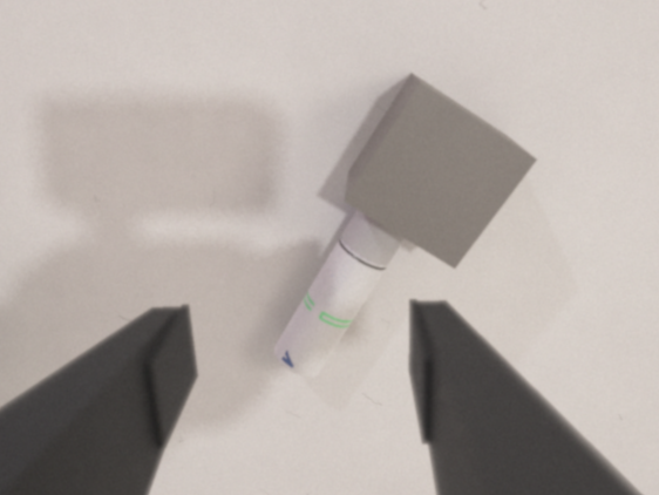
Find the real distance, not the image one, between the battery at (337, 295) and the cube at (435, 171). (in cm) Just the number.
5.6

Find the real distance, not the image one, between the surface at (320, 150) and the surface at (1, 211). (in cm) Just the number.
11.5

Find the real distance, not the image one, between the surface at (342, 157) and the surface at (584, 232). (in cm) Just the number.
8.5

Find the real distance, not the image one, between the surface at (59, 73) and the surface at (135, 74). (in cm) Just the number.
2.5

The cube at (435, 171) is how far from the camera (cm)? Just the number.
16.3

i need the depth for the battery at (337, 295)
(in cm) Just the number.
19.8

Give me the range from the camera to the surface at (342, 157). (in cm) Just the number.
20.1

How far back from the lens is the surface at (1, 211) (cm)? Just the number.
21.5

